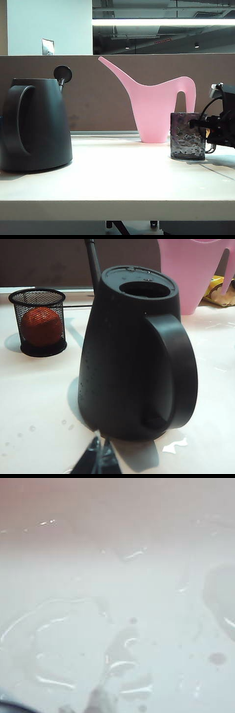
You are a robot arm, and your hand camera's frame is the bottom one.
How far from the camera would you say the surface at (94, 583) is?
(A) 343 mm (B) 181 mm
B

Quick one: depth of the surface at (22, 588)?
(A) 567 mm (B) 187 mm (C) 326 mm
B

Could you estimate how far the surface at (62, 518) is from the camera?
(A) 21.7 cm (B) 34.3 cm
A

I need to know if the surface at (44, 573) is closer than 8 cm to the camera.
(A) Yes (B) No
B

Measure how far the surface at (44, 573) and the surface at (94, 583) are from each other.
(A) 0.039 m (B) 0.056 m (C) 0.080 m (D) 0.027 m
D

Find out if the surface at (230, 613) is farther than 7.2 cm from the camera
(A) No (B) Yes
B

